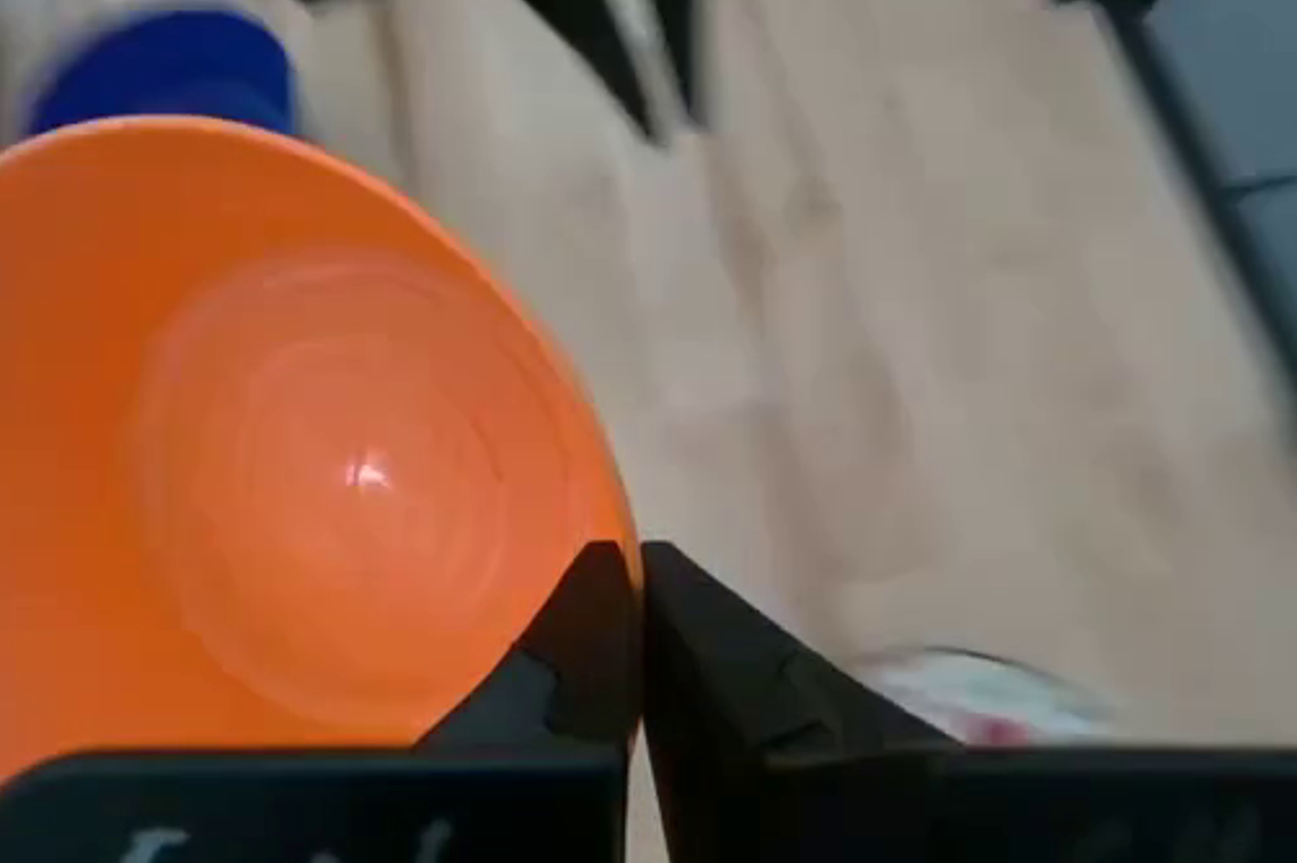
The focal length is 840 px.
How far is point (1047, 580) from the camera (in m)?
0.32
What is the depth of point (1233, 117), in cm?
37.9
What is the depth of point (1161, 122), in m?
0.37
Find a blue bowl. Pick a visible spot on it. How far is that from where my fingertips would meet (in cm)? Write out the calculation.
Where the fingertips would meet: pixel (637, 591), depth ≈ 11.0 cm
Blue bowl: pixel (182, 60), depth ≈ 38.5 cm
Ahead = object depth − fingertip depth = 38.5 − 11.0 = 27.5 cm
Right of the fingertips ≈ -18.5 cm
Down from the fingertips ≈ -19.7 cm
Straight-line distance = √(ahead² + right² + down²) = √(27.5² + (-18.5)² + (-19.7)²) = 38.6 cm
